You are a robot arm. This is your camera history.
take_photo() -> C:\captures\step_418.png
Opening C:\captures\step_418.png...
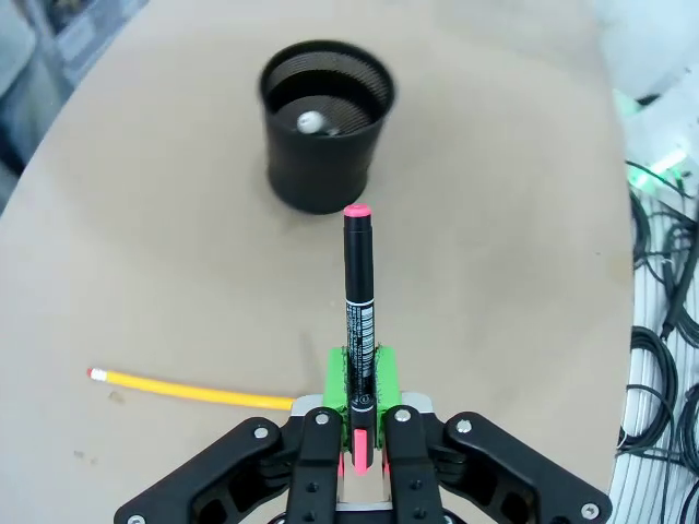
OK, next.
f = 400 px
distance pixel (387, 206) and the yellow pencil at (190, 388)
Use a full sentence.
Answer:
A string stretched from pixel (387, 206) to the yellow pencil at (190, 388) would measure 197 mm.
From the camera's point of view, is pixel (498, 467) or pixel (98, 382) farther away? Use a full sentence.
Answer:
Of the pair pixel (98, 382) and pixel (498, 467), the one farther out is pixel (98, 382).
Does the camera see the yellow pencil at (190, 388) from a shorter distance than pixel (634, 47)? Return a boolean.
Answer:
True
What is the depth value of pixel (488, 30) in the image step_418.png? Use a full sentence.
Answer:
Along the camera's viewing axis, pixel (488, 30) in the image step_418.png is 396 mm out.
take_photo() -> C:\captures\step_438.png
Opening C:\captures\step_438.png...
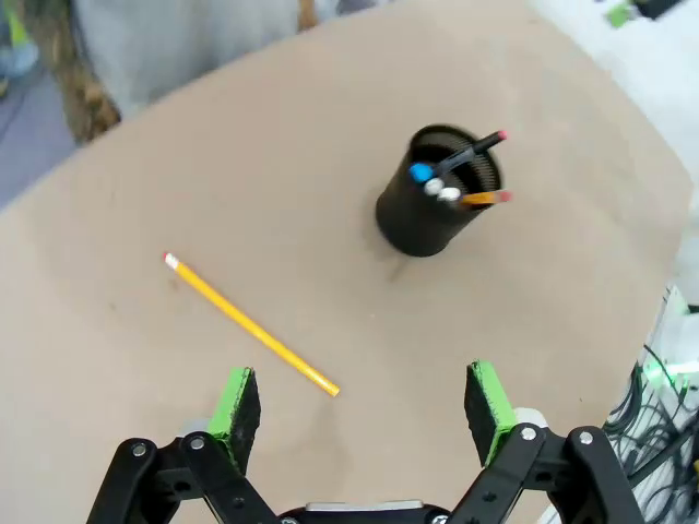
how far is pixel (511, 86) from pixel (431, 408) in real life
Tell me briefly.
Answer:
The distance of pixel (431, 408) from pixel (511, 86) is about 446 mm.
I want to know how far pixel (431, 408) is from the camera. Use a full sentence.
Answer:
In this image, the depth of pixel (431, 408) is roughly 324 mm.
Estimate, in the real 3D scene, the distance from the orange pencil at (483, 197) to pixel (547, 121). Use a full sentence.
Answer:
Taking depth into account, the orange pencil at (483, 197) and pixel (547, 121) are 316 mm apart.
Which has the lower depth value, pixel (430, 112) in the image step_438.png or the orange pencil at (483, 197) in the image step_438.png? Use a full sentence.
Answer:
Of the two, pixel (430, 112) in the image step_438.png and the orange pencil at (483, 197) in the image step_438.png, the one nearest the camera is the orange pencil at (483, 197) in the image step_438.png.
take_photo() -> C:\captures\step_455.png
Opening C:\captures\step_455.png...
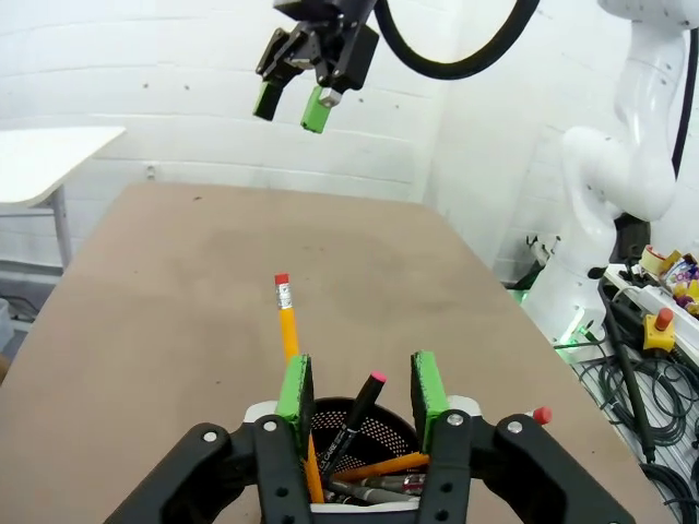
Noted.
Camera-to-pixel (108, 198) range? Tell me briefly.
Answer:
The camera sees pixel (108, 198) at a depth of 1496 mm.
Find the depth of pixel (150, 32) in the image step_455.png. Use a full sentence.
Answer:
The photo places pixel (150, 32) in the image step_455.png at a depth of 1197 mm.
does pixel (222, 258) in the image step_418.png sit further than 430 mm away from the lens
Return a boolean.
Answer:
False
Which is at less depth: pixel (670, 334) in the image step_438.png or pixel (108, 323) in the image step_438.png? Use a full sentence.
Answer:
Comparing how far pixel (670, 334) in the image step_438.png and pixel (108, 323) in the image step_438.png are from the camera, the nearer is pixel (108, 323) in the image step_438.png.
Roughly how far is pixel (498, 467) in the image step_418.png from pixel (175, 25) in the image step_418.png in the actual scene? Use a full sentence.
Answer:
Between pixel (498, 467) in the image step_418.png and pixel (175, 25) in the image step_418.png, the distance is 465 mm.
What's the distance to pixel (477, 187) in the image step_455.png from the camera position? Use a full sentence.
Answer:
Seen from the camera, pixel (477, 187) in the image step_455.png lies at a depth of 1739 mm.
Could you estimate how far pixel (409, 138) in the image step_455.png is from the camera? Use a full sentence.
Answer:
The scene depth at pixel (409, 138) in the image step_455.png is 1618 mm.
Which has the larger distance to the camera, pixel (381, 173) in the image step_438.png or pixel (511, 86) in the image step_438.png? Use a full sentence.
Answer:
Comparing how far pixel (381, 173) in the image step_438.png and pixel (511, 86) in the image step_438.png are from the camera, the farther is pixel (511, 86) in the image step_438.png.
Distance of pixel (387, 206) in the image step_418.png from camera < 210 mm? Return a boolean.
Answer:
False
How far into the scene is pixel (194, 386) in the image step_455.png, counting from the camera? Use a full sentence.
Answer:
The distance from the camera to pixel (194, 386) in the image step_455.png is 306 mm.
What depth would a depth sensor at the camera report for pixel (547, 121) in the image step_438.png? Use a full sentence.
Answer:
By my estimate, pixel (547, 121) in the image step_438.png is 485 mm from the camera.
